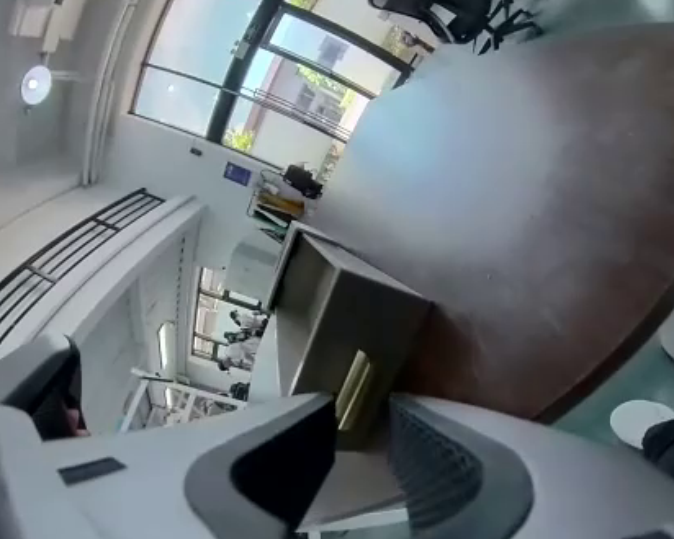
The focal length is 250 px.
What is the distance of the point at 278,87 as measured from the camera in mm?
3626

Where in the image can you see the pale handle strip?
(354, 389)

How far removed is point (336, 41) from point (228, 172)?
113.40 inches

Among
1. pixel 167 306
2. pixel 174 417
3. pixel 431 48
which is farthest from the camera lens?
pixel 167 306

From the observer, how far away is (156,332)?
4.156 m

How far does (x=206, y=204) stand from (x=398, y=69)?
4.168 metres

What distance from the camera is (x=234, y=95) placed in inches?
141.77

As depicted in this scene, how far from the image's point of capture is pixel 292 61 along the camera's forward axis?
340.3 centimetres

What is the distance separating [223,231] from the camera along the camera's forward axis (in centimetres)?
456.4

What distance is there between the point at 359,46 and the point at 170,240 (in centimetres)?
426.7

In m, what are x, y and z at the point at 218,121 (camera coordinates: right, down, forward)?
(-2.125, -2.582, 3.794)

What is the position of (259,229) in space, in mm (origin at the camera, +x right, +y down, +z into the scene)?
(-1447, -740, 4486)

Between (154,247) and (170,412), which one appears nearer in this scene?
(170,412)

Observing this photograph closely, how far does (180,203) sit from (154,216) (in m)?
0.624

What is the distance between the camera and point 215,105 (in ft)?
11.941

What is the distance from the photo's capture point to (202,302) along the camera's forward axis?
5.664 meters

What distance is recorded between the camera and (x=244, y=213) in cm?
440.4

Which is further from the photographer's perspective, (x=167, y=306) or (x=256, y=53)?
(x=167, y=306)
